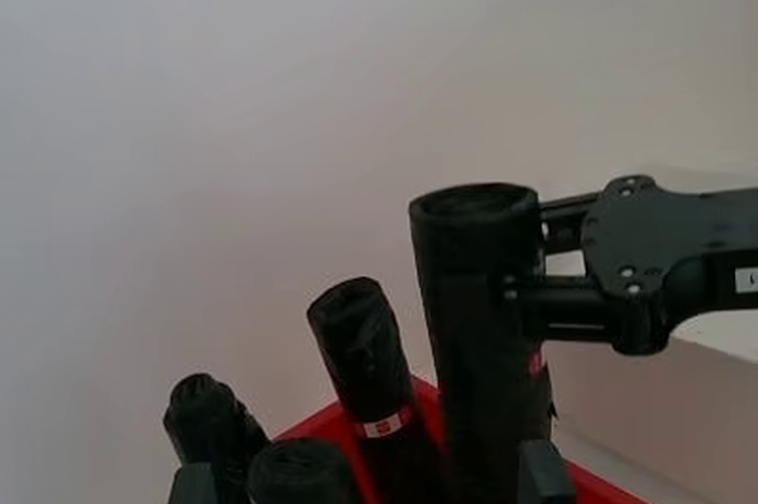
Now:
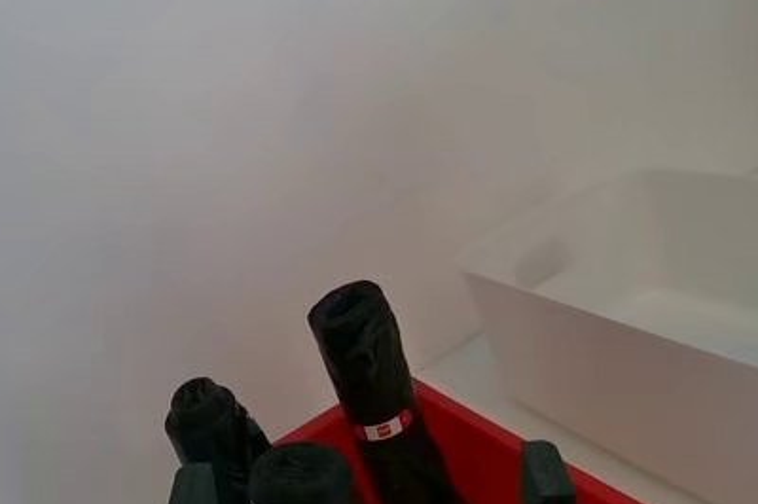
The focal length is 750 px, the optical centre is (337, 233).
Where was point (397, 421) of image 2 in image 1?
[396, 418]
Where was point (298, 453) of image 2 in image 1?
[297, 449]
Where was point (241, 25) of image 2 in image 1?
[241, 21]
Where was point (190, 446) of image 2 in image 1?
[189, 442]
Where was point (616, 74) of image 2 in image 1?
[618, 71]
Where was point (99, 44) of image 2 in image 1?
[98, 39]
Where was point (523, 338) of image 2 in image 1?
hidden
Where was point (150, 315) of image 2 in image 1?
[149, 311]
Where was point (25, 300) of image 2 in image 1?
[24, 296]
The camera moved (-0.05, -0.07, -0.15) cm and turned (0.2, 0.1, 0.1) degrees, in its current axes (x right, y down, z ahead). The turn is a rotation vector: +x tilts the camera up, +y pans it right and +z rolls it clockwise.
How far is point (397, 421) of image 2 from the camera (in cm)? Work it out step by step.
In image 1: (396, 418)
Lens distortion: small
Without the rotation = (396, 418) rotated by (-0.2, -0.1, -0.1) degrees = (395, 421)
Shift in x = 395 − 397 = -2 px, too small to triangulate
Depth by eye ≈ 41.7 cm
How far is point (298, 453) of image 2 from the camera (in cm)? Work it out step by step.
In image 1: (297, 449)
Lens distortion: small
Without the rotation = (297, 449) rotated by (-0.2, -0.1, -0.1) degrees = (296, 452)
Shift in x = 296 − 298 = -2 px, too small to triangulate
Depth by eye ≈ 29.2 cm
